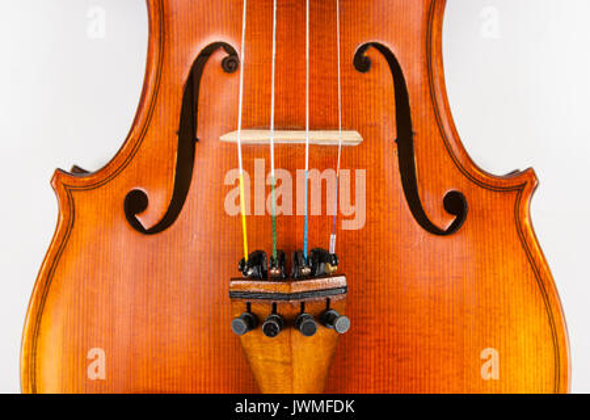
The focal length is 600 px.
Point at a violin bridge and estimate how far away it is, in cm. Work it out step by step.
Position in the image: (295, 137)
Edges: (220, 137), (362, 138)
Apparent size = sqrt((362 - 220)^2 + (138 - 137)^2) = 142 px
Real size ≈ 4.6 cm
Depth = focal length * real size / apparent size = 600 * 4.6 / 142 = 19.4 cm
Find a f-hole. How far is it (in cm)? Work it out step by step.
Position in the image: (408, 146)
Edges: (370, 42), (445, 235)
Apparent size = sqrt((445 - 370)^2 + (235 - 42)^2) = 207 px
Real size ≈ 7.0 cm
Depth = focal length * real size / apparent size = 600 * 7.0 / 207 = 20.3 cm
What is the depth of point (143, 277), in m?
0.200
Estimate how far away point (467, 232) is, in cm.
20.2
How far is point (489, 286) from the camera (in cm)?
20.1
